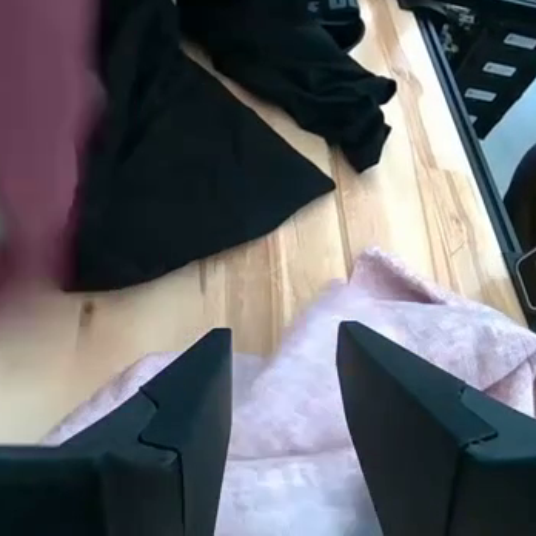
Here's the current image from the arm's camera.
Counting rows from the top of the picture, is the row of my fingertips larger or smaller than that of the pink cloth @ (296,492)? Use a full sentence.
The row number is smaller for the fingertips.
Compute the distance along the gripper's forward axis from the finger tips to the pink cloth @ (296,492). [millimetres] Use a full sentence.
In the pointing direction, the distance still to close between the jaws and the pink cloth @ (296,492) is 69 millimetres.
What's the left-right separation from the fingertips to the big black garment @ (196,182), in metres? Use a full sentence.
The lateral offset of the big black garment @ (196,182) from the gripper fingertips is 0.040 metres to the left.
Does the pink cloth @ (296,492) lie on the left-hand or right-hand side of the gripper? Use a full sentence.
The side of the gripper that the pink cloth @ (296,492) is on is the right.
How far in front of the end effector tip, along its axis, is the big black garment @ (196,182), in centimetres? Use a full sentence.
The approach depth from the fingertips to the big black garment @ (196,182) is about 26.7 centimetres.
